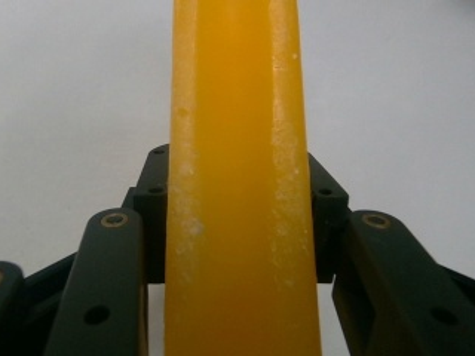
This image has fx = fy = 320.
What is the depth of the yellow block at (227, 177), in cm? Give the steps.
Physical size ~ 3.3 cm
Opposite edges: (169, 177), (308, 177)
Apparent size = 308 - 169 = 139 px
Distance = focal length * physical size / apparent size = 320 * 3.3 / 139 = 7.6 cm
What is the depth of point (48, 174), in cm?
15.6
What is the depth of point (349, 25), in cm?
20.8
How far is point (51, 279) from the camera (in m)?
0.07
